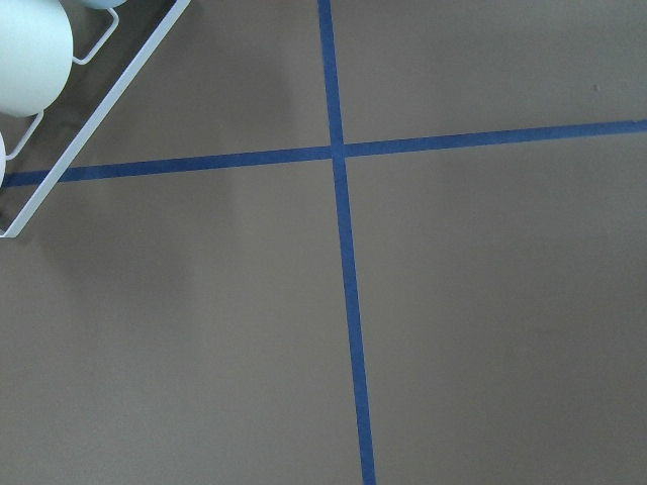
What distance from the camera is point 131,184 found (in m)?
0.349

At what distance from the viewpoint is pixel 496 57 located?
36.1 cm

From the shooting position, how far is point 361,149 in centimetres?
35.7

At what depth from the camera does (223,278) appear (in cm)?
35.2

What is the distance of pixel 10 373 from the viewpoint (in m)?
0.345

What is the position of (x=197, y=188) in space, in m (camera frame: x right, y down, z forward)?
(-0.094, -0.043, 0.351)

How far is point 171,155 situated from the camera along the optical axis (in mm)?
351

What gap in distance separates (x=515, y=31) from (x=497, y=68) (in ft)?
0.104

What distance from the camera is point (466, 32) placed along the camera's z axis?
1.182 ft

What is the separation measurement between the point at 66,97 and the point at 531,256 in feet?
1.210

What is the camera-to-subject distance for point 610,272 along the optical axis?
1.194 ft

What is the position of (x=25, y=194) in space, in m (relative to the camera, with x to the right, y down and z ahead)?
(-0.219, -0.037, 0.344)

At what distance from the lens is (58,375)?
1.136 feet

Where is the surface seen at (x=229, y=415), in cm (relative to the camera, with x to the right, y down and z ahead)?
(-7.0, 12.8, 35.1)

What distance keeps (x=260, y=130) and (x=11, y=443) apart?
0.970 feet

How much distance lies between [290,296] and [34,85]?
20.7cm

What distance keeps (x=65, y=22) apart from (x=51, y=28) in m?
0.010

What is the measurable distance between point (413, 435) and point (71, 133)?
1.119 feet
